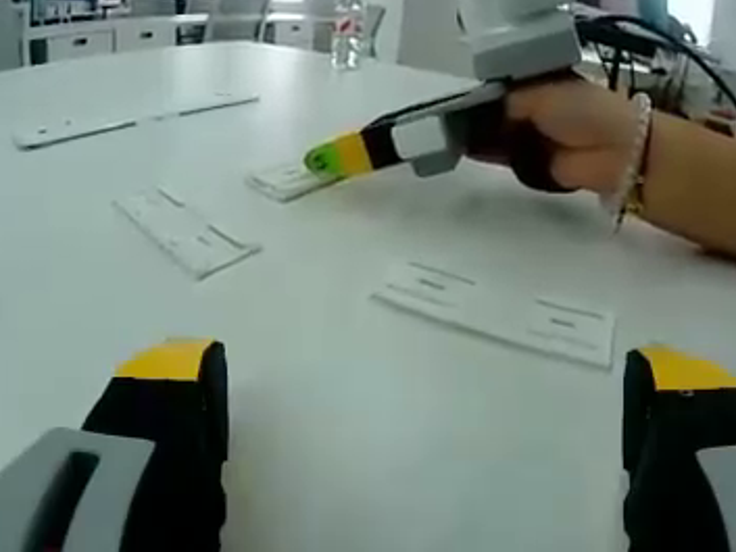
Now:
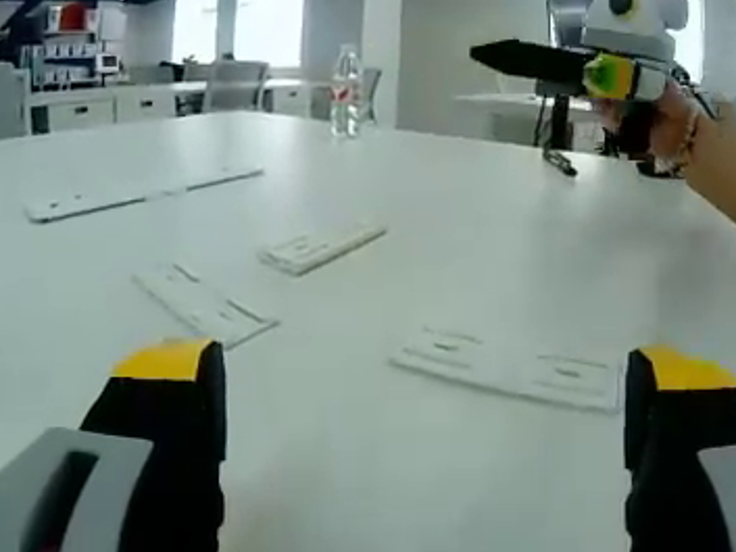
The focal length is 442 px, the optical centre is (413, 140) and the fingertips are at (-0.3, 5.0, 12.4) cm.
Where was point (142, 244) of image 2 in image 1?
[128, 169]
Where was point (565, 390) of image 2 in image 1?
[557, 340]
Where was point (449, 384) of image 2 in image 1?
[436, 324]
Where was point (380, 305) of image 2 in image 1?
[368, 236]
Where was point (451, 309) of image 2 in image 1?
[440, 246]
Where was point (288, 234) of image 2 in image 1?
[278, 160]
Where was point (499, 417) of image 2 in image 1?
[487, 362]
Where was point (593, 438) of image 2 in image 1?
[584, 395]
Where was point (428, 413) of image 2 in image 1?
[411, 355]
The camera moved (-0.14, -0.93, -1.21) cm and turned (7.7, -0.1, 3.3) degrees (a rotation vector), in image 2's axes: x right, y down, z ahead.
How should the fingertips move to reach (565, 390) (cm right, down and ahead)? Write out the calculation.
In image 1: (557, 340)
Lens distortion: too large to triangulate
Estimated depth ≈ 16.4 cm
Right of the camera ≈ 6.7 cm
Down from the camera ≈ 11.0 cm
From the fingertips = (right, down, depth) − fingertips = (6.7, 11.0, 16.4) − (-0.3, 5.0, 12.4) = (7.0, 6.0, 4.0) cm
Would the fingertips close on that exact spot? no
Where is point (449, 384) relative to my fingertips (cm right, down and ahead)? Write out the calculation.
In image 1: (436, 324)
Lens distortion: too large to triangulate
Estimated depth ≈ 17.3 cm
Right of the camera ≈ 1.6 cm
Down from the camera ≈ 10.7 cm
From the fingertips = (right, down, depth) − fingertips = (1.6, 10.7, 17.3) − (-0.3, 5.0, 12.4) = (1.9, 5.7, 4.9) cm
Would the fingertips close on that exact spot? no
